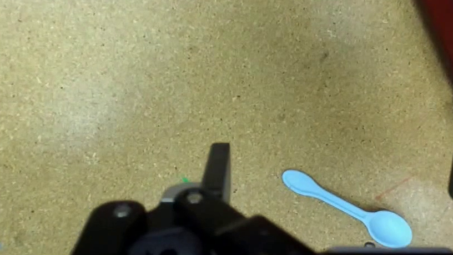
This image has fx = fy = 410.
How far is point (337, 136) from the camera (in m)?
0.399
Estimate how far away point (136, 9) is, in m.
0.358
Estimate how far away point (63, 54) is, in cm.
34.6
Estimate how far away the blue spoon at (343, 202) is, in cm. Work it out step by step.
Physical size: about 14.4 cm
Opposite edges: (290, 170), (410, 242)
Size in the image = sqrt((410 - 290)^2 + (242 - 170)^2) = 140 px
Distance from the camera = focal length * physical size / size in the image = 410 * 14.4 / 140 = 42.2 cm
